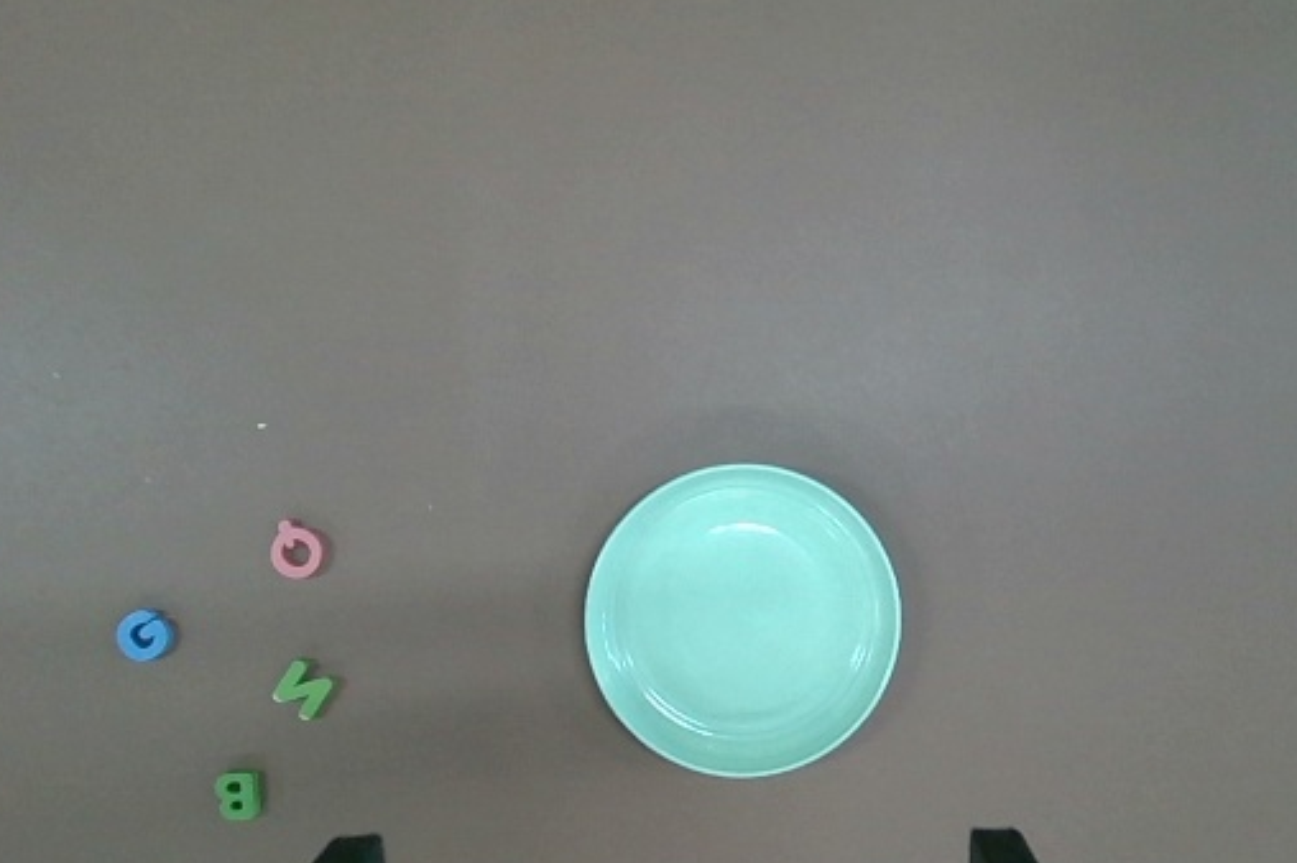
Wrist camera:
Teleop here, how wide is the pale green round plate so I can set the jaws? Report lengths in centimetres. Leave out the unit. 19.8
